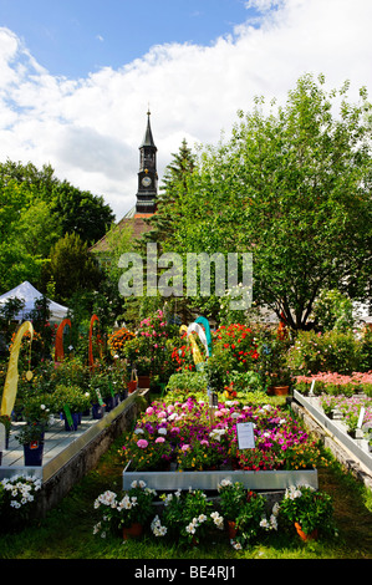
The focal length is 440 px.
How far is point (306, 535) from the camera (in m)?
3.586
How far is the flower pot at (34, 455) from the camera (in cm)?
414.1
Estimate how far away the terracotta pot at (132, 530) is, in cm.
360.7
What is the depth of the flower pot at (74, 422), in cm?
567.2
